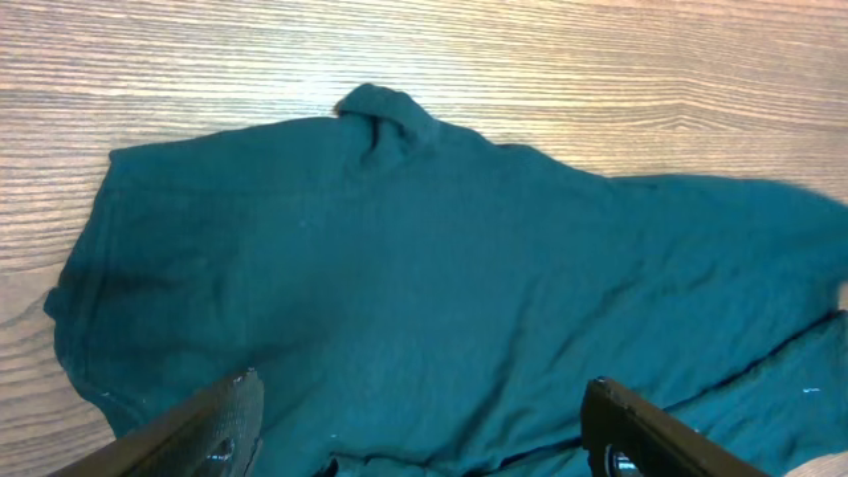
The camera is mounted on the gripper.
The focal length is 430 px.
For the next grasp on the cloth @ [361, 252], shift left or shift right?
Left
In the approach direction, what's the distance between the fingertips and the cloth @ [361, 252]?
16.7cm
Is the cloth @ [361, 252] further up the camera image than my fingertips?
Yes
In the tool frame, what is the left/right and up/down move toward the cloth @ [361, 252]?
Left by 4.0cm, down by 5.3cm
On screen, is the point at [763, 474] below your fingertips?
Yes
